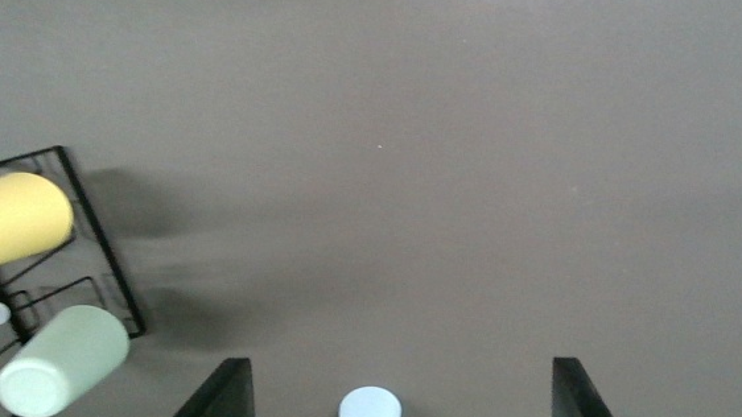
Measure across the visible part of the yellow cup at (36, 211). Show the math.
True size ~ 6.9 cm
Opposite edges: (36, 176), (36, 252)
Size in the image = 252 - 176 = 76 px
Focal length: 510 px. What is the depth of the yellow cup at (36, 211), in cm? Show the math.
Distance from the camera = focal length * true size / size in the image = 510 * 6.9 / 76 = 46.3 cm
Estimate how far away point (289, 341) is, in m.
0.597
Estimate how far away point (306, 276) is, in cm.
57.7
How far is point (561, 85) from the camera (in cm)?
53.6
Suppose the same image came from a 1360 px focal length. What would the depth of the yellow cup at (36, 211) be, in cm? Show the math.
Distance from the camera = focal length * true size / size in the image = 1360 * 6.9 / 76 = 123.5 cm
